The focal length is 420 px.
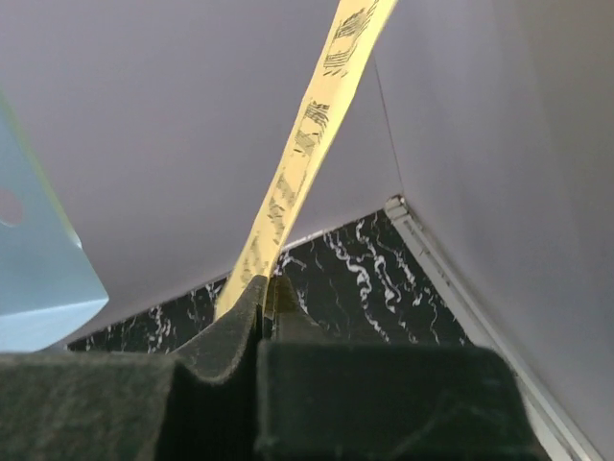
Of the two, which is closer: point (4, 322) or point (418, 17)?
point (4, 322)

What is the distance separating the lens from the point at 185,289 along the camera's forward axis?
0.858m

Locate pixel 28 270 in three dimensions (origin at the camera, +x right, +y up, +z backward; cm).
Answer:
(-14.4, -2.0, -20.7)

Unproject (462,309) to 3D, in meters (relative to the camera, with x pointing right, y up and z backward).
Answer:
(0.241, -0.123, -0.651)

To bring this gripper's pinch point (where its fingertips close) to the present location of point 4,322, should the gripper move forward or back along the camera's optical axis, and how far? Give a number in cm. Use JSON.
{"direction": "forward", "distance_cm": 6.8}

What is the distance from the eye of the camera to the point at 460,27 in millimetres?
393

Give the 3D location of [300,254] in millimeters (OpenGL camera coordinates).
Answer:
(-13, -49, -831)

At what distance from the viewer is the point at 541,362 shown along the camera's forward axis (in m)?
0.542

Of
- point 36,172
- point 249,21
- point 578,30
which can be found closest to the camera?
point 36,172

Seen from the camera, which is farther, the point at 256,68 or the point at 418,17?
the point at 256,68

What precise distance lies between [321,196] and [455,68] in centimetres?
41.6

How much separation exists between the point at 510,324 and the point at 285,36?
53.5 centimetres

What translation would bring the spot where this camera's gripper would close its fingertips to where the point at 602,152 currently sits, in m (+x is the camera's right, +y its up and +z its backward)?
(0.216, 0.073, -0.142)

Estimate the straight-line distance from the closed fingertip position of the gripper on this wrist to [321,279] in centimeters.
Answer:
62.9

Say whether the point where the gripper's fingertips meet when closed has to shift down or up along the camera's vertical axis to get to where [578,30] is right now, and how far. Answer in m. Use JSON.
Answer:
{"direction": "up", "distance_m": 0.144}

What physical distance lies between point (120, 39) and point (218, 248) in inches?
16.00

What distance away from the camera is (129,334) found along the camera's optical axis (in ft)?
2.687

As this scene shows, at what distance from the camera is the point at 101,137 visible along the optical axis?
649mm

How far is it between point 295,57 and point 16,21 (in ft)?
1.273

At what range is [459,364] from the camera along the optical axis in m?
0.034

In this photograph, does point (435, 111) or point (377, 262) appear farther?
point (377, 262)

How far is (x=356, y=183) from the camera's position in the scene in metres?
0.821

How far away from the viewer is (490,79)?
378 millimetres

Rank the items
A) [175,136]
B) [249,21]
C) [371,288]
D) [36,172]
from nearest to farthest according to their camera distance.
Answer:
[36,172] → [249,21] → [175,136] → [371,288]

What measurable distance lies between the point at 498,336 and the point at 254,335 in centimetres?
61.6

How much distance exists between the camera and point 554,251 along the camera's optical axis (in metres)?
0.402

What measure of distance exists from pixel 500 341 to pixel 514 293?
11.2 centimetres
